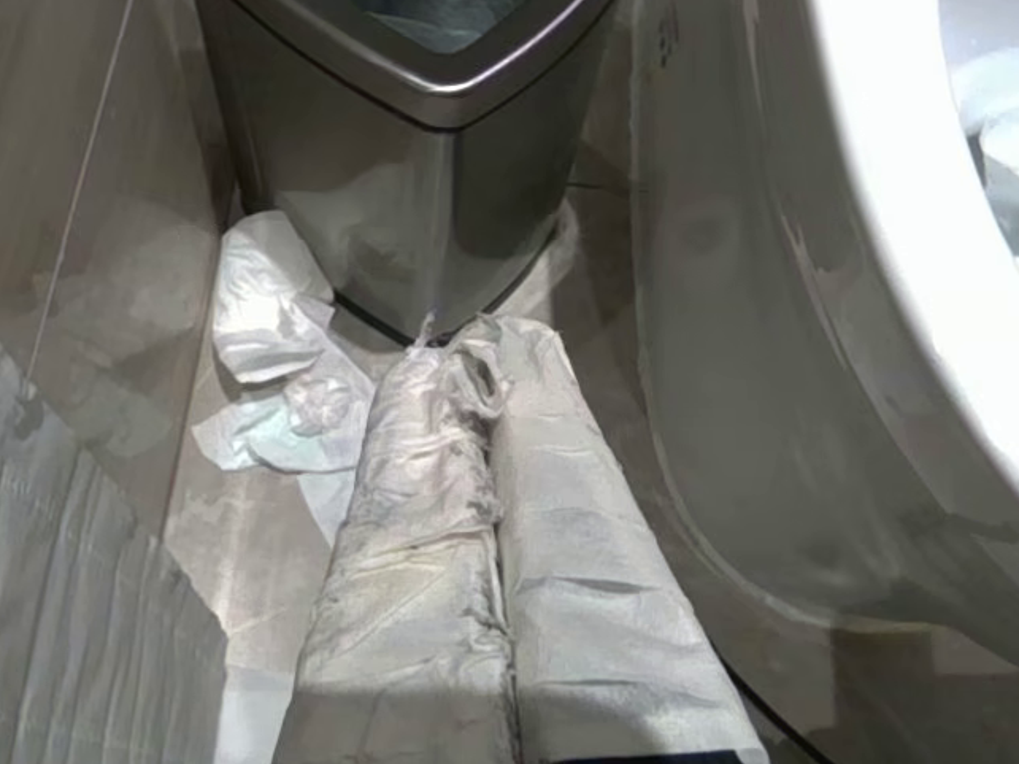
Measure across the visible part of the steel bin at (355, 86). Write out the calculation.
Physical size ≈ 22.2 cm
Edge pixels: (215, 86), (592, 86)
Size in the image = 592 - 215 = 377 px
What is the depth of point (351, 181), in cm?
61.4
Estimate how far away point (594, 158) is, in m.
0.83
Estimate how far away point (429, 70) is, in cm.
50.1
